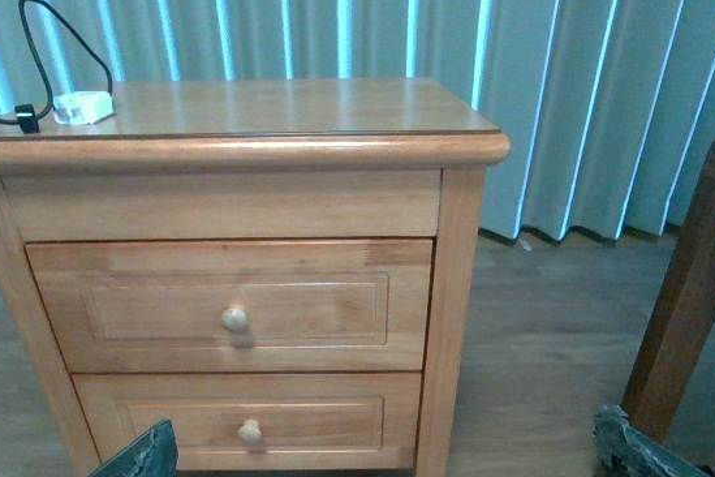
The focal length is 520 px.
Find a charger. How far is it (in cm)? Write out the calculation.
Pixel: (82, 107)
Edges: (54, 109), (112, 107)
Size in the image = √((112 − 54)² + (109 − 107)²) = 58 px
Real size ≈ 5.0 cm
Distance = focal length × real size ÷ size in the image = 520 × 5.0 ÷ 58 = 44.8 cm
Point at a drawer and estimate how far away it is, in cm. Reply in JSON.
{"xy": [311, 312], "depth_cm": 50.1}
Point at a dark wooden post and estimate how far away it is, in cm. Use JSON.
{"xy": [688, 297], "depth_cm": 54.2}
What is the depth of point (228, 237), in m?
0.462
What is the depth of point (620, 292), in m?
1.170
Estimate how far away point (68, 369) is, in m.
0.538
